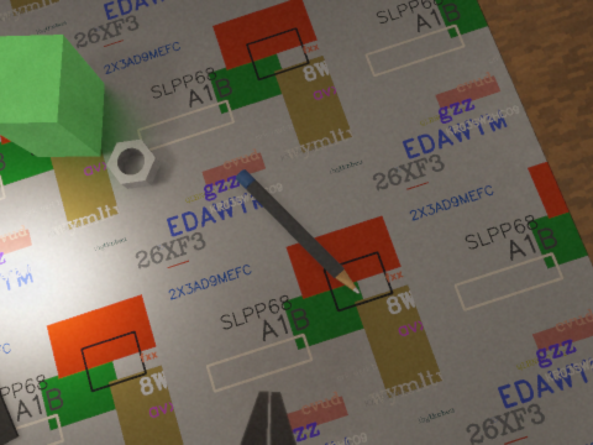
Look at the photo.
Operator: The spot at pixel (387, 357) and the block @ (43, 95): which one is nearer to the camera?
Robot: block @ (43, 95)
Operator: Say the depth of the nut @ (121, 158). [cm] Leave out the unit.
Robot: 38.4
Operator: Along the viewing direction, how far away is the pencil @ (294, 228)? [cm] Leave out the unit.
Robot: 37.7
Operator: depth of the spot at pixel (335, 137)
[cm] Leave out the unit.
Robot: 39.8
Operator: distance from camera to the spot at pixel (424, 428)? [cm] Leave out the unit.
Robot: 36.6
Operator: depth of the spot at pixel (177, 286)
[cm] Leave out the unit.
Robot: 37.9
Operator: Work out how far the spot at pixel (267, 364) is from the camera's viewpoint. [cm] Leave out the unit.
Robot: 37.1
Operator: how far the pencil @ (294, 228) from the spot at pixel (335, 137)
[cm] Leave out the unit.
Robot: 7.9
